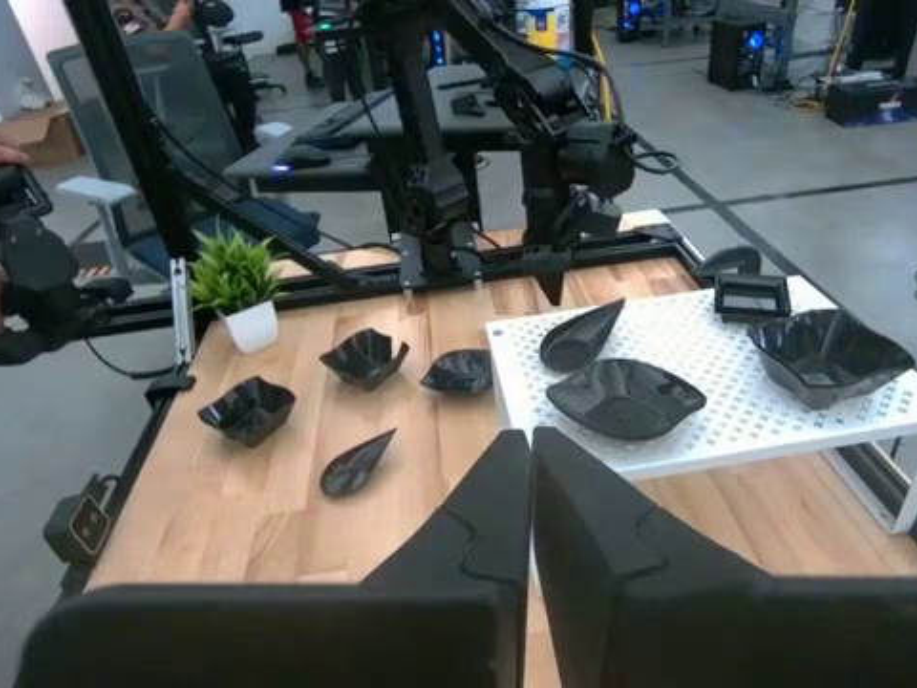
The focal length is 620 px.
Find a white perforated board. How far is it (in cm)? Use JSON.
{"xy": [751, 427], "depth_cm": 44.6}
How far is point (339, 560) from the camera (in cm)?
54.9
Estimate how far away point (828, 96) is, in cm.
394.6
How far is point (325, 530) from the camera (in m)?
0.577
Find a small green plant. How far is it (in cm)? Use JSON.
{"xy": [234, 285], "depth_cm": 78.8}
